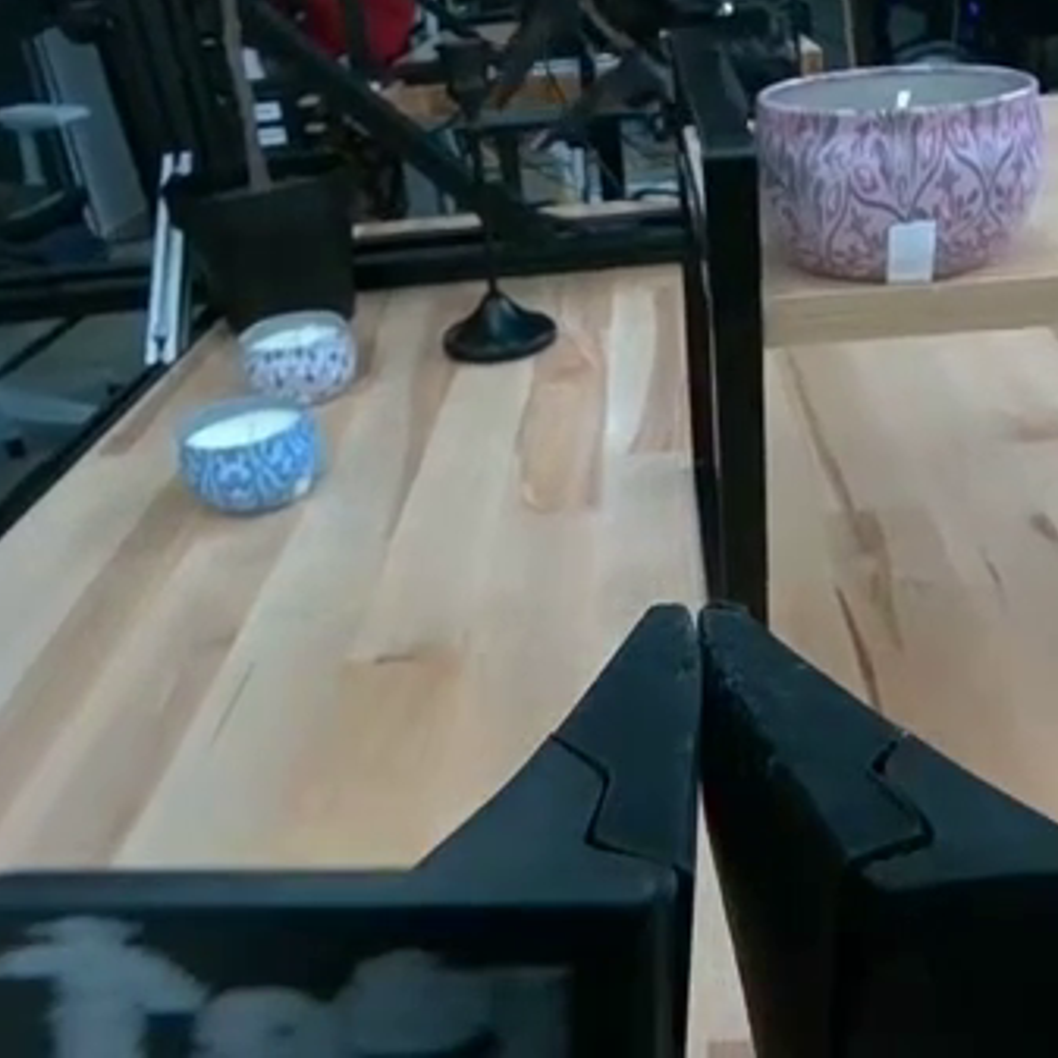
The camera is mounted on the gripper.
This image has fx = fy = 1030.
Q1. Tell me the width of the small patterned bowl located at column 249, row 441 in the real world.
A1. Around 0.061m.

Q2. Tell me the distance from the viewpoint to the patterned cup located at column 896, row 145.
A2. Around 0.199m.

